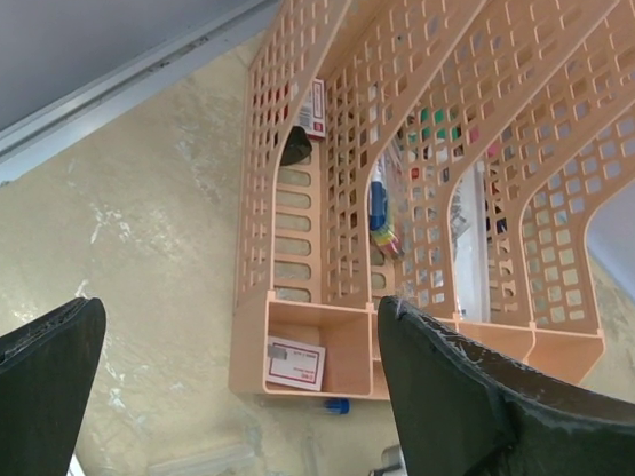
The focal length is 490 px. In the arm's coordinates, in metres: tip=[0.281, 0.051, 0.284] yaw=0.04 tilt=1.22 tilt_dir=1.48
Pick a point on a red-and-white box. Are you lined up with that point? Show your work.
Red-and-white box: pixel (295, 358)
Where the gripper would land, going straight down: (137, 374)
Error right in the picture ≈ 0.127 m
Error up in the picture ≈ 0.015 m
Picture right, in the arm's axes = (cos(yaw), sin(yaw)) = (cos(0.04), sin(0.04)) = (0.999, 0.040)
Picture up, in the arm's axes = (-sin(yaw), cos(yaw)) = (-0.040, 0.999)
Move = error right · picture right + error up · picture up = 0.127 · (0.999, 0.040) + 0.015 · (-0.040, 0.999) = (0.126, 0.020) m
Target = tip + move = (0.281, 0.051) + (0.126, 0.020) = (0.407, 0.071) m
Length of the move = √(0.126² + 0.020²) = 0.128 m
Lined up (within 0.02 m)? 0.128 ≥ 0.02, so no
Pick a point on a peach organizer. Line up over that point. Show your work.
Peach organizer: pixel (529, 40)
Where the gripper would land, going straight down: (137, 374)
Error right in the picture ≈ 0.237 m
Error up in the picture ≈ 0.228 m
Picture right, in the arm's axes = (cos(yaw), sin(yaw)) = (cos(0.04), sin(0.04)) = (0.999, 0.040)
Picture up, in the arm's axes = (-sin(yaw), cos(yaw)) = (-0.040, 0.999)
Move = error right · picture right + error up · picture up = 0.237 · (0.999, 0.040) + 0.228 · (-0.040, 0.999) = (0.228, 0.237) m
Target = tip + move = (0.281, 0.051) + (0.228, 0.237) = (0.509, 0.288) m
Length of the move = √(0.228² + 0.237²) = 0.329 m
Already lined up (within 0.02 m)? 0.329 ≥ 0.02, so no
